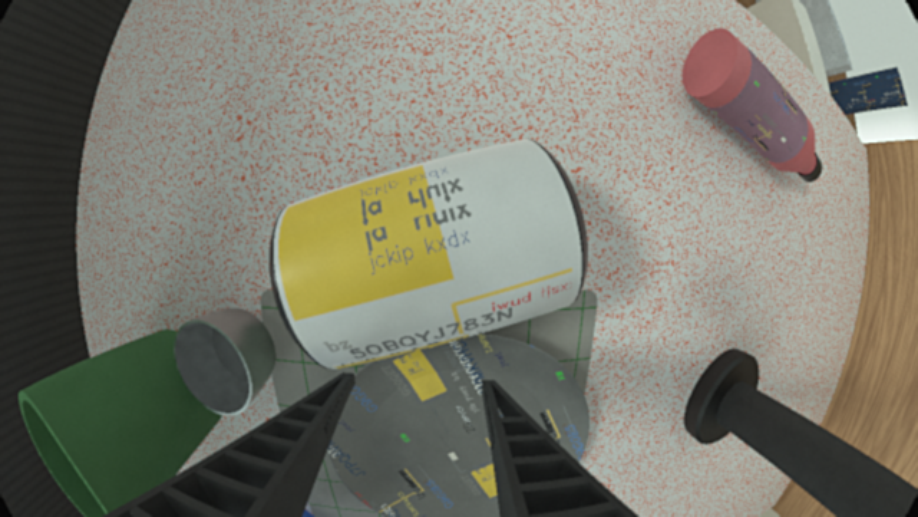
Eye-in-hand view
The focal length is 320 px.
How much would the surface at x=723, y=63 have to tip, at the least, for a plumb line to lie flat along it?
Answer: 0°
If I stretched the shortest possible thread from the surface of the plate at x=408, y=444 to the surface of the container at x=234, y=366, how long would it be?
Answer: 4.2 centimeters
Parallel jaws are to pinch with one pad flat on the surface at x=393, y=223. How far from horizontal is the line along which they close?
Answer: 65°
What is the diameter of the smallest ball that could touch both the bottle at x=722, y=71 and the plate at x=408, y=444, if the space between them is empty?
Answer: 19.4 centimeters
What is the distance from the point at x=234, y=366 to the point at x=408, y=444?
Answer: 12.5 centimeters
